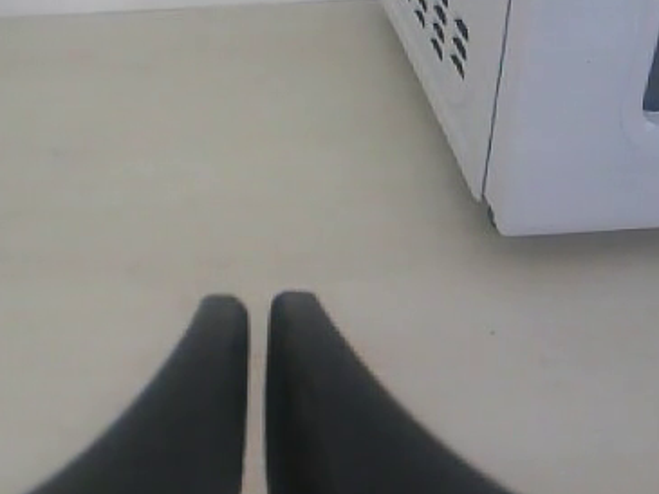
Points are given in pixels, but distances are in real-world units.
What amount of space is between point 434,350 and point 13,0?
0.314 meters

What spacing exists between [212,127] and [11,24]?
16.1cm

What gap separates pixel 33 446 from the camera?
246 millimetres

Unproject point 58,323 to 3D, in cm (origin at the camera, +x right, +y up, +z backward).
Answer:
(-8.6, -2.4, -28.3)

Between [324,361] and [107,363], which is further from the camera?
[107,363]

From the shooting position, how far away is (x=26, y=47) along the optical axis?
44.0 cm

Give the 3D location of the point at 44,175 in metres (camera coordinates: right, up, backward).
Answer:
(-0.114, 0.028, -0.348)

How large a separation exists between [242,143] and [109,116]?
0.215 feet

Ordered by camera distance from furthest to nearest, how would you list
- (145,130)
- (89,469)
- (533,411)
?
(145,130) → (533,411) → (89,469)

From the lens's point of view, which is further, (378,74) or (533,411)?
(378,74)

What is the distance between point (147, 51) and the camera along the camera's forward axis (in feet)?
1.427

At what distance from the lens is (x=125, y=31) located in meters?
0.454

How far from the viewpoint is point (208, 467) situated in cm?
7.5

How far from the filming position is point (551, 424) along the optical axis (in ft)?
0.834

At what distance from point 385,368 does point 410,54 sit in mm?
185

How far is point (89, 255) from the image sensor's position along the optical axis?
31.0 cm

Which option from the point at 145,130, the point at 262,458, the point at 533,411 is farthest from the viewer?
the point at 145,130

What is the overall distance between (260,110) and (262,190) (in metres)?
0.062

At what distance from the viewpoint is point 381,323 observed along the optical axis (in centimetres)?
28.3

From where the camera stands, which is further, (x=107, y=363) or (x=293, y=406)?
(x=107, y=363)

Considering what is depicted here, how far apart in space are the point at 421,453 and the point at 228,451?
0.055 feet

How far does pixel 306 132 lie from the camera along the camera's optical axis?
0.373 metres

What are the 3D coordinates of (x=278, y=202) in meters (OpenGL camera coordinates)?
(-0.019, 0.017, -0.334)
